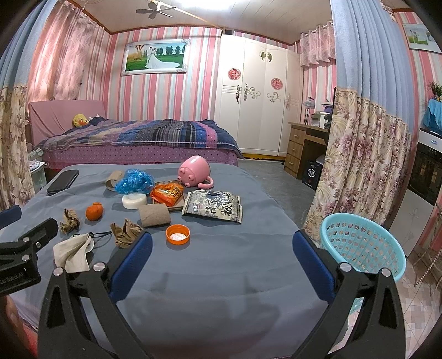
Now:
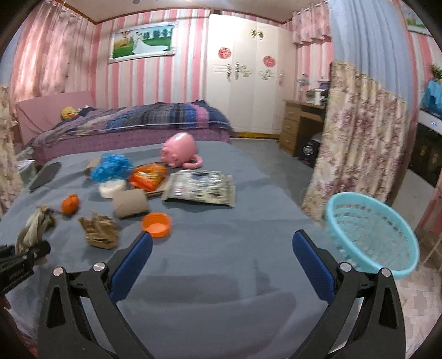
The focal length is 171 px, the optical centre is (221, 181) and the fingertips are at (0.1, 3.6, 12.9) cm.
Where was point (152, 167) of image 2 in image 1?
[172, 185]
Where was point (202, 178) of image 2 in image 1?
[215, 197]
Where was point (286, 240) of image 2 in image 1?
[287, 250]
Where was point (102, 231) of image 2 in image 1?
[133, 236]
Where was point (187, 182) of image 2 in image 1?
[203, 200]
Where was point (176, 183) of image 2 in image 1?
[193, 200]
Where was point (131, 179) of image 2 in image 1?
[151, 194]
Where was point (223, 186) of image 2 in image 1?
[232, 206]
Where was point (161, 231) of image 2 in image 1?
[181, 240]
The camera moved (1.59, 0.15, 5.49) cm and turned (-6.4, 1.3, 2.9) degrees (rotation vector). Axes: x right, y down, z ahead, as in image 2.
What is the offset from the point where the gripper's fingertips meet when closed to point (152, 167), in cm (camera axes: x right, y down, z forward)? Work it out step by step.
Same point in image 1: (172, 185)
Lens distortion: too large to triangulate
Estimated depth ≈ 32.5 cm
Right of the camera ≈ -14.0 cm
Down from the camera ≈ -2.8 cm
Offset = (right, down, depth) − fingertips = (-14.0, -2.8, 32.5) − (0.1, 3.6, 12.9) = (-14.1, -6.4, 19.6) cm
Between the fingers? no
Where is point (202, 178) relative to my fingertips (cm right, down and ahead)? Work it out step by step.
Same point in image 1: (215, 197)
Lens distortion: small
Corrected for the turn = (215, 197) rotated by (6.4, -1.3, -2.9) degrees = (211, 178)
Parallax in x = 211 − 202 = 9 px, too small to triangulate
Estimated depth ≈ 31.5 cm
Right of the camera = (x − centre x) × depth ÷ focal length = (202 − 221) × 31.5 ÷ 171 = -3.5 cm
Down from the camera = (y − centre y) × depth ÷ focal length = (178 − 181) × 31.5 ÷ 171 = -0.6 cm
Offset = (right, down, depth) − fingertips = (-3.5, -0.6, 31.5) − (0.1, 3.6, 12.9) = (-3.6, -4.2, 18.6) cm
Between the fingers? no
